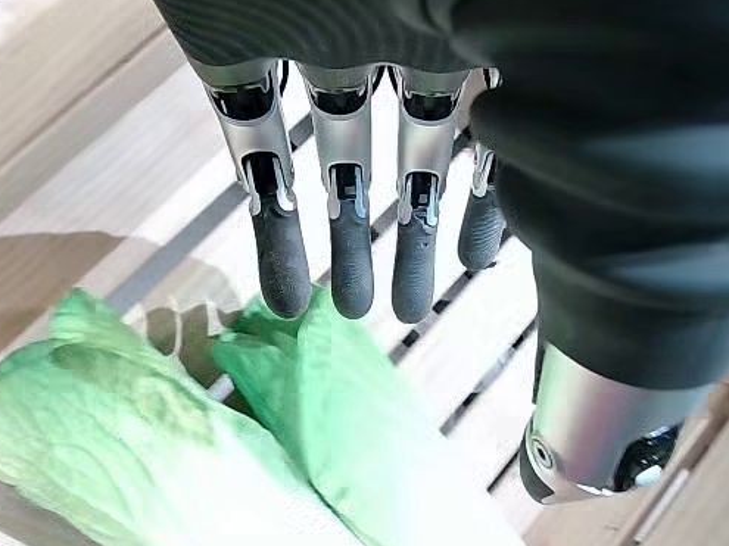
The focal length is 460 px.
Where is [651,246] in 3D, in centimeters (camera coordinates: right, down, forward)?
(3.8, -0.3, 5.9)

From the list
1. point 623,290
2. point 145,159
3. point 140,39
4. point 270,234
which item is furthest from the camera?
point 145,159

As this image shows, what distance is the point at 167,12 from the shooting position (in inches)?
3.26

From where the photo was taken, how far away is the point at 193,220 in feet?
0.988

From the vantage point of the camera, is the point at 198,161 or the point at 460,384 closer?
the point at 198,161

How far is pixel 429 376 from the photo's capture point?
39.3 cm

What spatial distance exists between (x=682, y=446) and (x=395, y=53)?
47.8cm

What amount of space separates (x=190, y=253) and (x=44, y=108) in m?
0.130

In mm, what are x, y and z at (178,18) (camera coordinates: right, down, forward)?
(-31, -43, 82)

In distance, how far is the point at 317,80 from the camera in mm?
130

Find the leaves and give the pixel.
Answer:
[349,454]

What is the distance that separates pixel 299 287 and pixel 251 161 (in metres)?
0.039

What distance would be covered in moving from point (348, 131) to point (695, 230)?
0.106 meters

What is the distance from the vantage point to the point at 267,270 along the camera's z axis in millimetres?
138

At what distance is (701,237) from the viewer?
0.056 m

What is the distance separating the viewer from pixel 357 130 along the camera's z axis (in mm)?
145

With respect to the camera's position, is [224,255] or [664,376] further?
[224,255]

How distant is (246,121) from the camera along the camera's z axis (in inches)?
4.73
